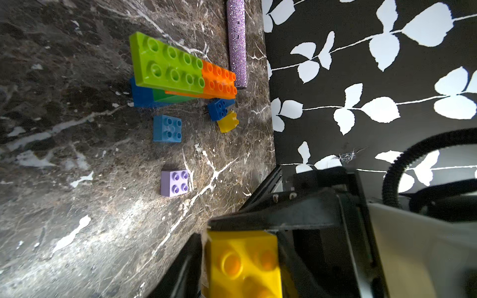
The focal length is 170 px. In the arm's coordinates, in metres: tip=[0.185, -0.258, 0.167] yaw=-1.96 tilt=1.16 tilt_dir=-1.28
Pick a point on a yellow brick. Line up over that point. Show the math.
Yellow brick: at (242, 260)
Going straight down, the gripper lands at: (102, 208)
Error right in the image ≈ -0.015 m, ignoring height (the point only appears right of the landing spot because of the viewpoint)
Error up in the image ≈ -0.001 m
Image right, in the arm's axes = (cos(yaw), sin(yaw)) = (cos(-1.96), sin(-1.96)) = (-0.379, -0.925)
Image up, in the arm's axes = (-sin(yaw), cos(yaw)) = (0.925, -0.379)
Move = error right × image right + error up × image up = -0.015 × (-0.379, -0.925) + (-0.001) × (0.925, -0.379) = (0.005, 0.014) m
Goal = tip + move = (0.185, -0.258) + (0.005, 0.014) = (0.190, -0.244) m
Length of the move = √(0.005² + 0.014²) = 0.015 m
Lined up already (within 0.02 m)? 0.015 < 0.02, so yes
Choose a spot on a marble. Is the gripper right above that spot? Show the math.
Marble: at (77, 154)
Going straight down, the gripper lands at: (102, 208)
Error right in the image ≈ -0.025 m
Error up in the image ≈ 0.050 m
Image right, in the arm's axes = (cos(yaw), sin(yaw)) = (cos(-1.96), sin(-1.96)) = (-0.379, -0.925)
Image up, in the arm's axes = (-sin(yaw), cos(yaw)) = (0.925, -0.379)
Move = error right × image right + error up × image up = -0.025 × (-0.379, -0.925) + 0.050 × (0.925, -0.379) = (0.056, 0.004) m
Goal = tip + move = (0.185, -0.258) + (0.056, 0.004) = (0.241, -0.254) m
Length of the move = √(0.056² + 0.004²) = 0.056 m
Lined up (within 0.02 m)? 0.056 ≥ 0.02, so no
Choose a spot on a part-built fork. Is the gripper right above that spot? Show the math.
Part-built fork: at (180, 69)
Going straight down, the gripper lands at: (102, 208)
Error right in the image ≈ 0.004 m
Error up in the image ≈ 0.115 m
Image right, in the arm's axes = (cos(yaw), sin(yaw)) = (cos(-1.96), sin(-1.96)) = (-0.379, -0.925)
Image up, in the arm's axes = (-sin(yaw), cos(yaw)) = (0.925, -0.379)
Move = error right × image right + error up × image up = 0.004 × (-0.379, -0.925) + 0.115 × (0.925, -0.379) = (0.105, -0.047) m
Goal = tip + move = (0.185, -0.258) + (0.105, -0.047) = (0.290, -0.305) m
Length of the move = √(0.105² + (-0.047)²) = 0.115 m
Lined up (within 0.02 m)? 0.115 ≥ 0.02, so no
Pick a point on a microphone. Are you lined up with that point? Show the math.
Microphone: at (236, 38)
Going straight down, the gripper lands at: (102, 208)
Error right in the image ≈ 0.212 m
Error up in the image ≈ 0.311 m
Image right, in the arm's axes = (cos(yaw), sin(yaw)) = (cos(-1.96), sin(-1.96)) = (-0.379, -0.925)
Image up, in the arm's axes = (-sin(yaw), cos(yaw)) = (0.925, -0.379)
Move = error right × image right + error up × image up = 0.212 × (-0.379, -0.925) + 0.311 × (0.925, -0.379) = (0.207, -0.314) m
Goal = tip + move = (0.185, -0.258) + (0.207, -0.314) = (0.392, -0.572) m
Length of the move = √(0.207² + (-0.314)²) = 0.376 m
Lined up (within 0.02 m)? 0.376 ≥ 0.02, so no
